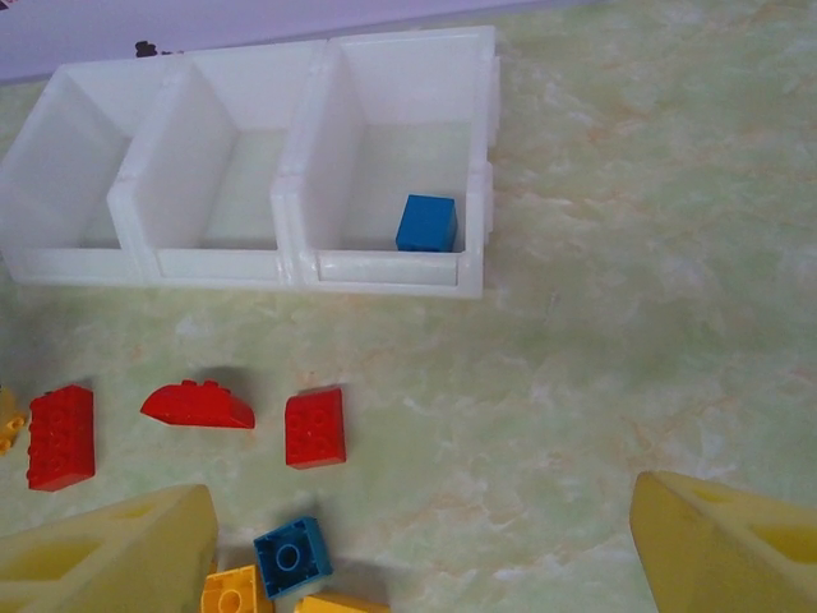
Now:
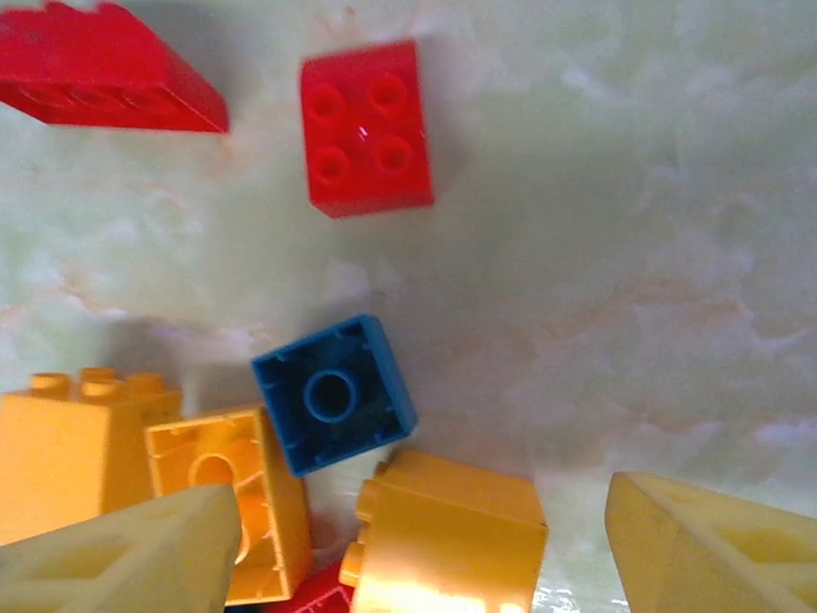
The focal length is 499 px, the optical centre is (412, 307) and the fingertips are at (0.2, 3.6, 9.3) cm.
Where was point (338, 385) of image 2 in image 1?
[292, 551]
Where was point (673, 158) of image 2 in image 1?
[450, 437]
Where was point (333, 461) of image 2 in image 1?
[287, 591]
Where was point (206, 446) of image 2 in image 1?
[228, 585]
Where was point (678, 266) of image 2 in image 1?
[455, 489]
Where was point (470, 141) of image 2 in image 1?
[362, 431]
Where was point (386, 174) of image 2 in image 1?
[318, 452]
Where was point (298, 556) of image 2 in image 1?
out of view
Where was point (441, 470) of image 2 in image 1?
[340, 597]
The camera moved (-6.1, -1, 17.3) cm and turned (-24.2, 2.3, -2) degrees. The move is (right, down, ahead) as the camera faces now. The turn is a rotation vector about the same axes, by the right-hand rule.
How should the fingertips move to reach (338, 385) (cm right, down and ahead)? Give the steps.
In image 1: (292, 551)
Lens distortion: too large to triangulate
Depth by eye: about 13.3 cm
Right of the camera = (x - centre x) * depth / focal length = (338 - 412) * 13.3 / 499 = -2.0 cm
Down from the camera = (y - centre y) * depth / focal length = (385 - 307) * 13.3 / 499 = 2.1 cm
From the fingertips = (right, down, depth) - fingertips = (-2.0, 2.1, 13.3) - (0.2, 3.6, 9.3) = (-2.2, -1.5, 4.0) cm
Would the fingertips close on that exact spot? no
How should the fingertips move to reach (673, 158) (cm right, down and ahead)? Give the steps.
In image 1: (450, 437)
Lens distortion: small
Without the rotation = (450, 437) rotated by (24.2, -2.3, 2) degrees = (428, 223)
Disparity in x = 428 - 673 = -245 px
Pixels from centre = 428 - 412 = 16 px
Depth = (focal length * move right - pixels from centre * move ahead) / disparity = (499 * (-6.1) - 16 * 17.3) / (-245) = (-3043.9 - 276.8) / (-245) = -3320.7 / (-245) = 13.6 cm
Right of the camera = (x - centre x) * depth / focal length = (673 - 412) * 13.6 / 499 = 7.1 cm
Down from the camera = (y - centre y) * depth / focal length = (158 - 307) * 13.6 / 499 = -4.1 cm
From the fingertips = (right, down, depth) - fingertips = (7.1, -4.1, 13.6) - (0.2, 3.6, 9.3) = (6.9, -7.7, 4.3) cm
Would the fingertips close on that exact spot? no
